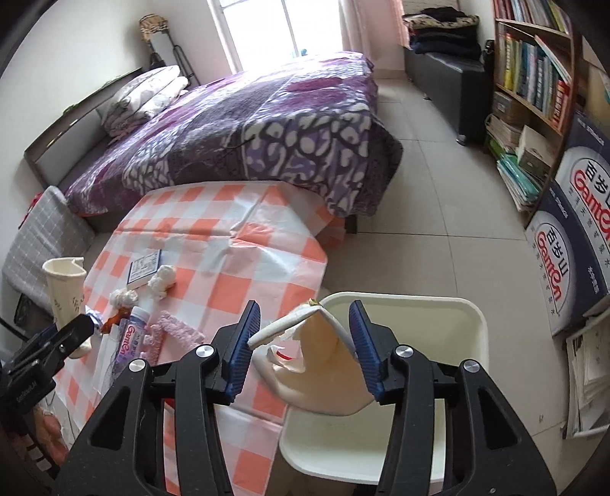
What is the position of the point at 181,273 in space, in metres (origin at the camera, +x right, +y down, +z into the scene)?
(-0.216, 0.042, 0.368)

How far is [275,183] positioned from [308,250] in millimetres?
193

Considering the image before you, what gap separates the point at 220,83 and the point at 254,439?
6.192 feet

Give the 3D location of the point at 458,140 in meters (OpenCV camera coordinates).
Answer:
(0.753, -0.535, 0.885)

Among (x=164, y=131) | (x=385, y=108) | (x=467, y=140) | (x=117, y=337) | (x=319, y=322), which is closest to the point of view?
(x=319, y=322)

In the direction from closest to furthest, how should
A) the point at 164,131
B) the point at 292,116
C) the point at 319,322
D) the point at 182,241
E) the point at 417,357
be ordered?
the point at 417,357 < the point at 319,322 < the point at 182,241 < the point at 292,116 < the point at 164,131

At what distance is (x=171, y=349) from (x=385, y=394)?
0.33 meters

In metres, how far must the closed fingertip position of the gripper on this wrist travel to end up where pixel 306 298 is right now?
0.17

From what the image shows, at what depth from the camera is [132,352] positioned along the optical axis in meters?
0.25

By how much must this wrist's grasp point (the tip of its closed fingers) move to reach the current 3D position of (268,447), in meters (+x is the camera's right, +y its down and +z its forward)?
(-0.041, 0.181, 0.058)

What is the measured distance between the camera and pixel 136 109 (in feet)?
3.79

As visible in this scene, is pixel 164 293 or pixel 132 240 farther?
pixel 132 240

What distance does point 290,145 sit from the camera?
1.521 feet

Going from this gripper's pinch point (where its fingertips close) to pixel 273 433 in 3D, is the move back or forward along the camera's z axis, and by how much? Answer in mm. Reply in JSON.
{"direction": "forward", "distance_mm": 68}

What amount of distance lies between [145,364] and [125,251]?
0.54 metres

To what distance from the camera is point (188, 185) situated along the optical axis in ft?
1.81

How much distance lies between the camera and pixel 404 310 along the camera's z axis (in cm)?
26.9

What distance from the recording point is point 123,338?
249 millimetres

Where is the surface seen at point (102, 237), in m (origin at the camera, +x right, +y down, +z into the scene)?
(-1.272, -0.072, 1.068)

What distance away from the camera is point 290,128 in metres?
0.45

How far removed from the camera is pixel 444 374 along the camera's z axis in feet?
0.22

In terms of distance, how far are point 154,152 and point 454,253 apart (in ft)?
3.19

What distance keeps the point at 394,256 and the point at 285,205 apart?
0.34 metres

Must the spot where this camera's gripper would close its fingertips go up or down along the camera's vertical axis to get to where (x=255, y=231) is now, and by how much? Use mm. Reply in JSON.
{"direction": "up", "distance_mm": 68}

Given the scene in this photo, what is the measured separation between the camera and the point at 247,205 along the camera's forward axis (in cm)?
44.1

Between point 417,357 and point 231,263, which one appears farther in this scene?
point 231,263

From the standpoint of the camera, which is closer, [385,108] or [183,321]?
[183,321]
